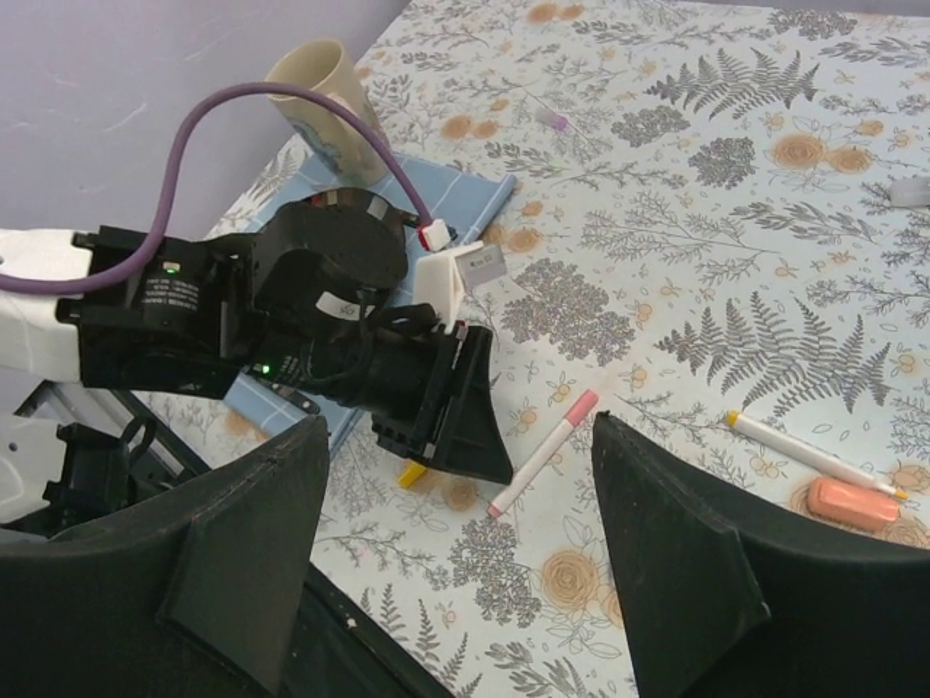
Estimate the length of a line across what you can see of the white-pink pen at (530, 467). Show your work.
Actual span ≈ 12.4 cm
Endpoints: (491, 515), (594, 393)
Apparent span = √((594 − 491)² + (515 − 393)²) = 160 px
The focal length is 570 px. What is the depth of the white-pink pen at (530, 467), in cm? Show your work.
Distance = focal length × actual span / apparent span = 570 × 12.4 / 160 = 44.2 cm
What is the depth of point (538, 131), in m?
0.618
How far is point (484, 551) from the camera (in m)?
0.428
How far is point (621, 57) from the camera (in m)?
0.628
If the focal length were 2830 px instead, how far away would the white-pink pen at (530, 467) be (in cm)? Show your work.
Distance = focal length × actual span / apparent span = 2830 × 12.4 / 160 = 219.3 cm
